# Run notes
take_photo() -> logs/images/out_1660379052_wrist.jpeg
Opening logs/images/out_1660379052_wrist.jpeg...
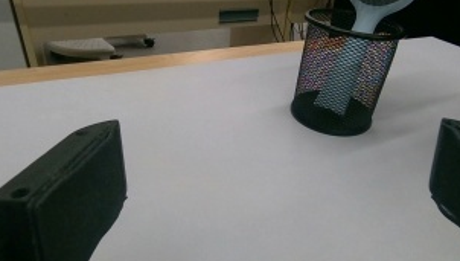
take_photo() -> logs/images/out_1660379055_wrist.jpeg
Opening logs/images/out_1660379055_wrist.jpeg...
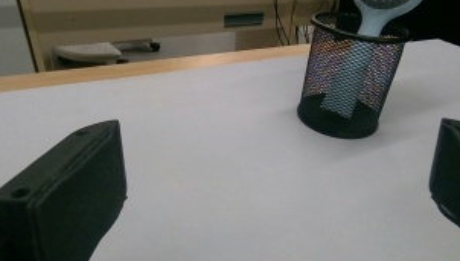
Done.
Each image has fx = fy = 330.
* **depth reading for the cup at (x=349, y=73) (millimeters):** 278
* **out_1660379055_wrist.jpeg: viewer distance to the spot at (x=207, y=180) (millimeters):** 248
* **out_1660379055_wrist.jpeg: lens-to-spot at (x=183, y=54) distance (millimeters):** 2140
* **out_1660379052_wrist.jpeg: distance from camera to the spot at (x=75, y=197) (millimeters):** 70
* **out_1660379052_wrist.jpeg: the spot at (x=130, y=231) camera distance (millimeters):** 203
